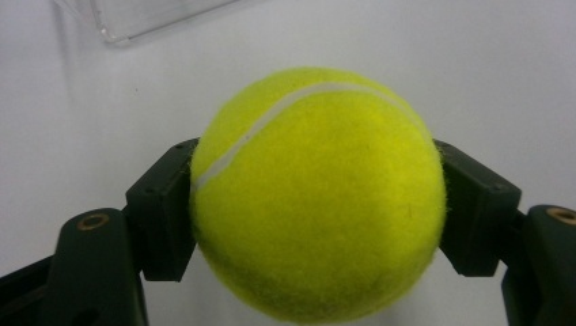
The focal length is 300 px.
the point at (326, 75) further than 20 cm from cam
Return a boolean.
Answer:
false
